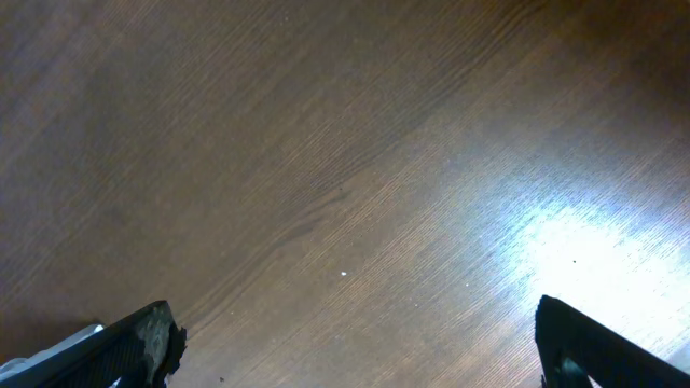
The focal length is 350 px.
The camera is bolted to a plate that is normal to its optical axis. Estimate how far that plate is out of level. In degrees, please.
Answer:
Around 7 deg
